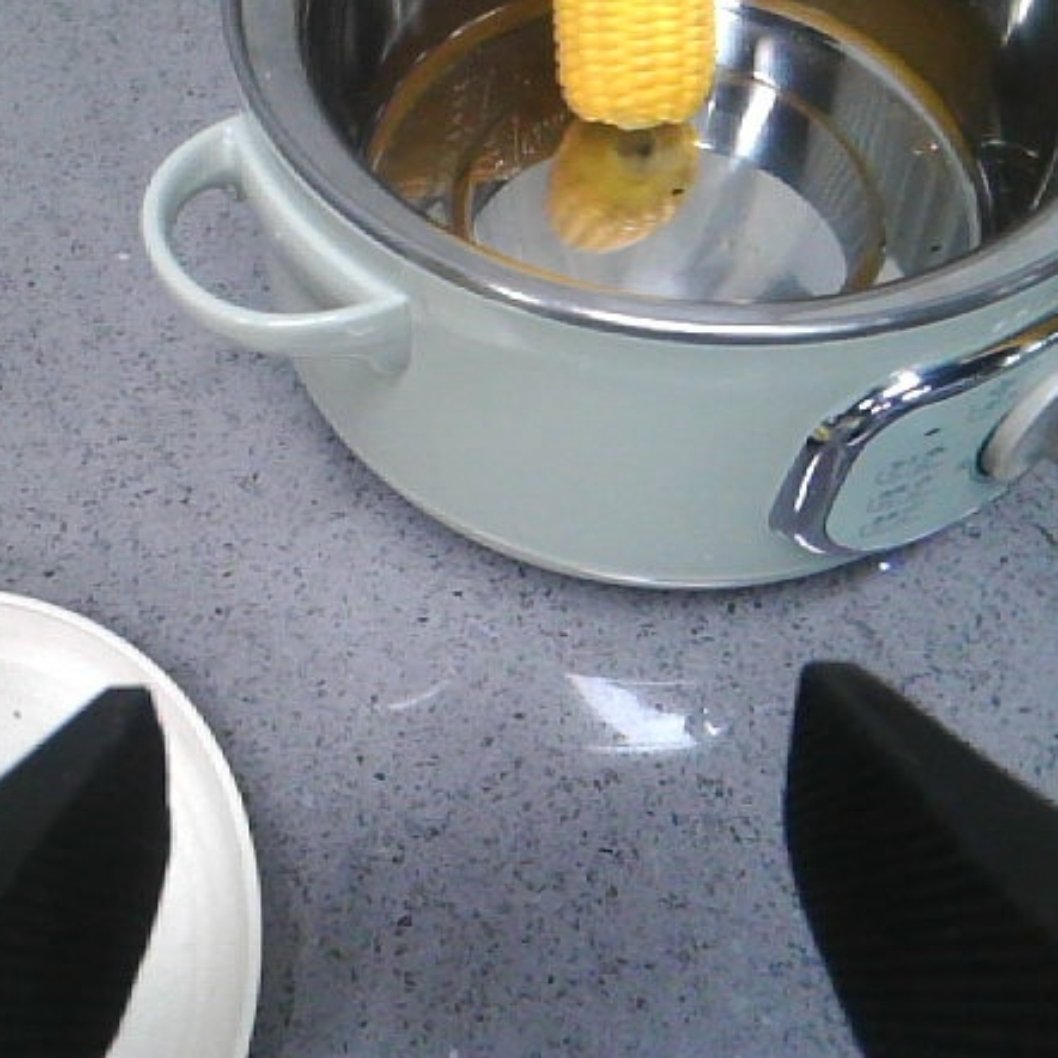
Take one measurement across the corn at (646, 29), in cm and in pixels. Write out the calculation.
True size ≈ 3.9 cm
Opposite edges: (556, 29), (714, 29)
Size in pixels = 714 − 556 = 158 px
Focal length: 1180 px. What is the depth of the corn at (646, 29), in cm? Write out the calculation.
Depth = focal length × true size / size in pixels = 1180 × 3.9 / 158 = 29.1 cm
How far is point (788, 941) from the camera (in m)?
0.305
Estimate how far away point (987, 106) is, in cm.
34.1
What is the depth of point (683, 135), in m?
0.370
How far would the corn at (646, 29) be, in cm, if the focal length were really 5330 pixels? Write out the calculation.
Depth = focal length × true size / size in pixels = 5330 × 3.9 / 158 = 131.6 cm
